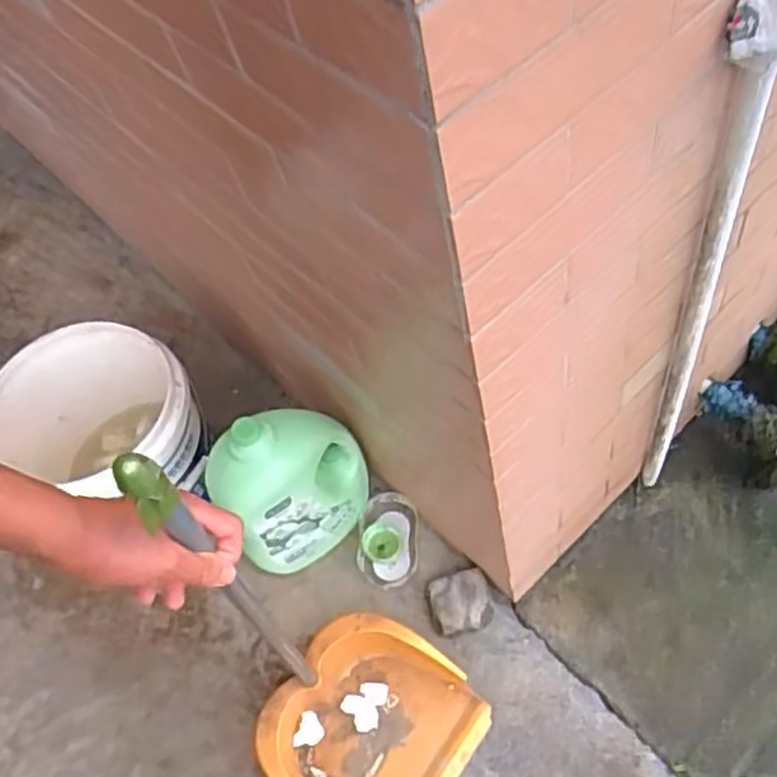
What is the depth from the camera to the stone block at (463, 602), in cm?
116.5
